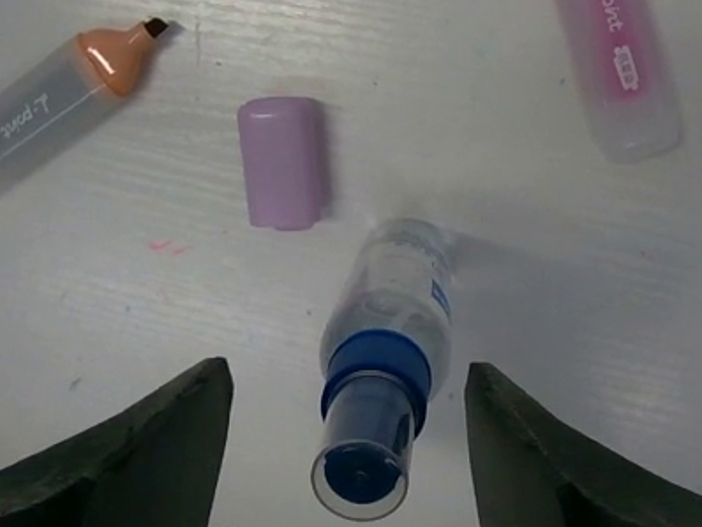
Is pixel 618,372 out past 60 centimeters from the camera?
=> no
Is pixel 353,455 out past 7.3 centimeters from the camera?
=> yes
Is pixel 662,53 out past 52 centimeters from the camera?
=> no
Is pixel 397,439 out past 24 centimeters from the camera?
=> no
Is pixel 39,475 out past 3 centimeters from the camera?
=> yes
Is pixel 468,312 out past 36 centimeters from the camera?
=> no
